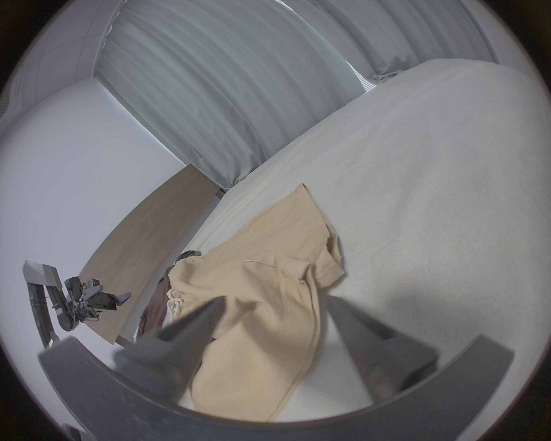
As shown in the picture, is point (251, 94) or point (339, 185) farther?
point (251, 94)

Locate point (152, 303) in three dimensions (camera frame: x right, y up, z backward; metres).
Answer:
(-0.449, -0.300, -0.404)

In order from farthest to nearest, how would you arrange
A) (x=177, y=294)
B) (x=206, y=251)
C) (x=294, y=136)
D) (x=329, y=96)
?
(x=294, y=136)
(x=329, y=96)
(x=206, y=251)
(x=177, y=294)

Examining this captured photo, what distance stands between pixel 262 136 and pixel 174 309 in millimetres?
1121

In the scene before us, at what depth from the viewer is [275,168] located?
641 millimetres

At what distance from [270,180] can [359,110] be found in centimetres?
42.9

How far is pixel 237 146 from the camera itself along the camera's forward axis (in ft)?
3.586

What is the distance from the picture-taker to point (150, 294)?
68.1cm

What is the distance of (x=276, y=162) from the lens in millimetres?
728

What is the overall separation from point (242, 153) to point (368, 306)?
4.101 feet

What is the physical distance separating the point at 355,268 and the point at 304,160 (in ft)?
1.269

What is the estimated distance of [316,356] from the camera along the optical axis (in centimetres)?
8.5

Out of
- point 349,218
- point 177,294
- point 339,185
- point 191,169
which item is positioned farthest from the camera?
point 191,169

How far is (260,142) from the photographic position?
1.052 meters

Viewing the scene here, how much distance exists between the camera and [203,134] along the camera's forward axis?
3.518 ft

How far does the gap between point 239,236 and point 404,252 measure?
11.81 inches

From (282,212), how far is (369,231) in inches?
6.51

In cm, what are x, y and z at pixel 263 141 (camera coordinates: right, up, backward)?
(-9.4, 59.7, -103.8)

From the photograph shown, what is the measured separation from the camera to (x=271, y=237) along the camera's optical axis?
23.6cm

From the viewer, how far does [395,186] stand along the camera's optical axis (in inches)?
5.27

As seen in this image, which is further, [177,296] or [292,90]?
[292,90]

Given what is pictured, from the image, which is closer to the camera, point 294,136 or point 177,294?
point 177,294

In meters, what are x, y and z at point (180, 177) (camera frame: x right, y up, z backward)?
(-0.829, 0.376, -1.144)
